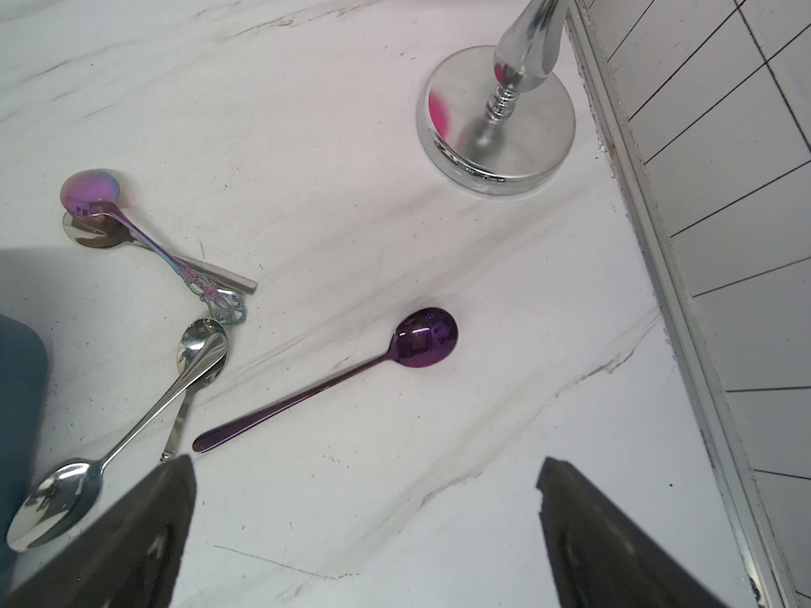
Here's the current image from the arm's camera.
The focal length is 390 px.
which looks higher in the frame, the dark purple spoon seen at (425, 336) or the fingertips The dark purple spoon seen at (425, 336).
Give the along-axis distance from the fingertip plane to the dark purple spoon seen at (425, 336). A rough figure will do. About 17 centimetres.
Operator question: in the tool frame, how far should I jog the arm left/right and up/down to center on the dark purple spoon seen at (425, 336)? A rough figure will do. Right: 4 centimetres, down: 9 centimetres.
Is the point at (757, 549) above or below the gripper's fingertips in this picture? Below.
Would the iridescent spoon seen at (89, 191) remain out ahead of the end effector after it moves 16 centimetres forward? Yes.
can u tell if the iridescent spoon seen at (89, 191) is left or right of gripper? Left.
